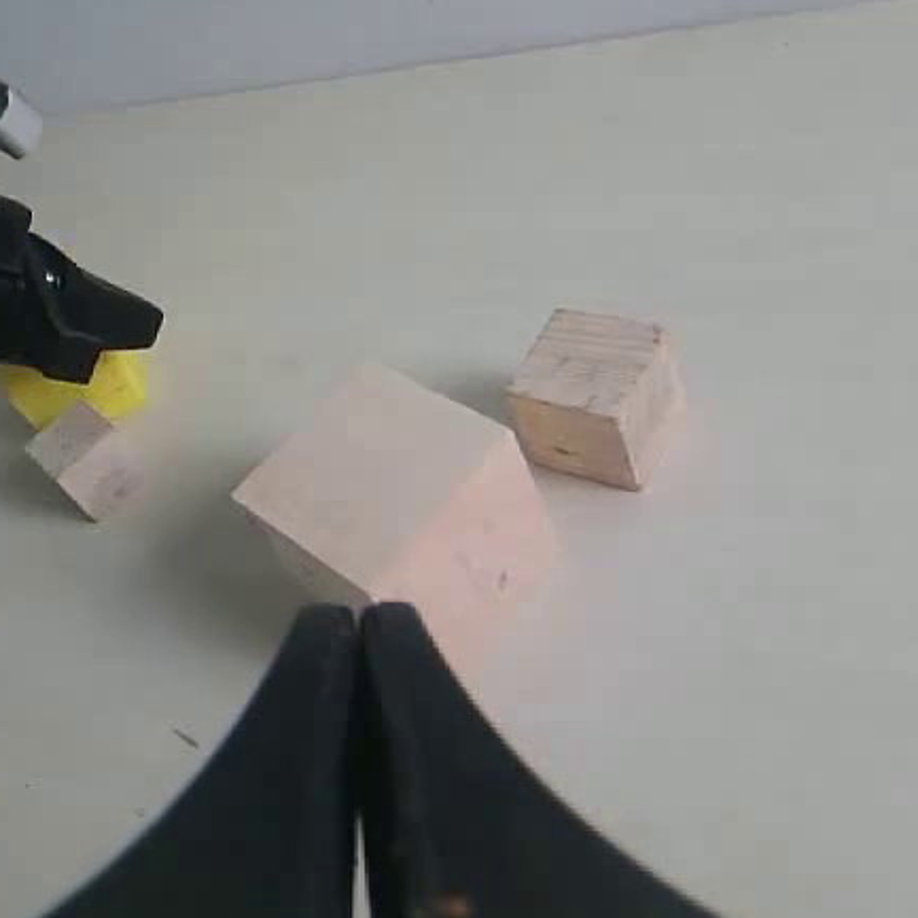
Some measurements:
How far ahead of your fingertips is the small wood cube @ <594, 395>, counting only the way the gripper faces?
10.9 in
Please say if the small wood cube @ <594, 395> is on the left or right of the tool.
Right
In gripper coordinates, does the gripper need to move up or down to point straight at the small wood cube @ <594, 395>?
Down
